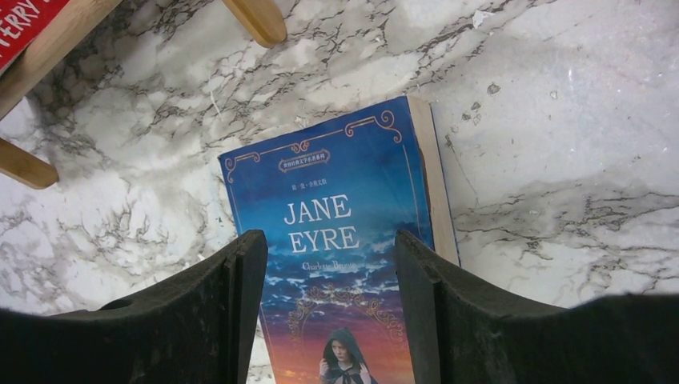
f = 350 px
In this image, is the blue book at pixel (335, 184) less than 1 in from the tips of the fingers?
no
